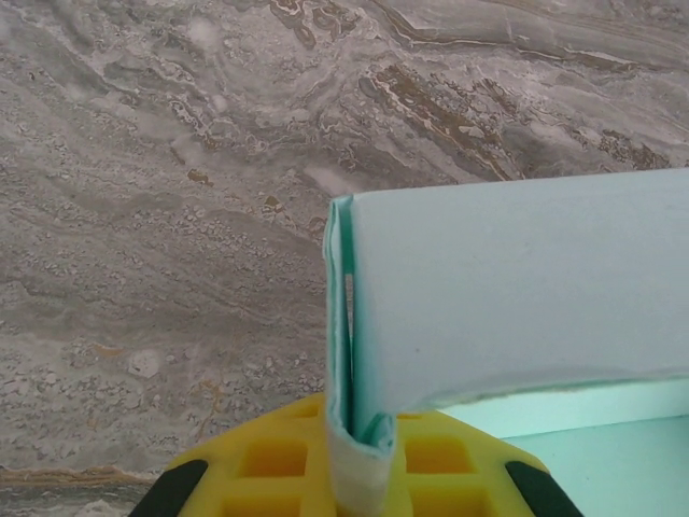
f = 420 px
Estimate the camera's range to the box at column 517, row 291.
Approximately 5.7cm.
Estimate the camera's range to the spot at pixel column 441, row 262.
Approximately 6.1cm.
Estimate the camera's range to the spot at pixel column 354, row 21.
Approximately 26.0cm.
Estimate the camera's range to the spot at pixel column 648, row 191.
Approximately 7.0cm.
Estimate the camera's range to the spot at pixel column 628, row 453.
Approximately 13.0cm.
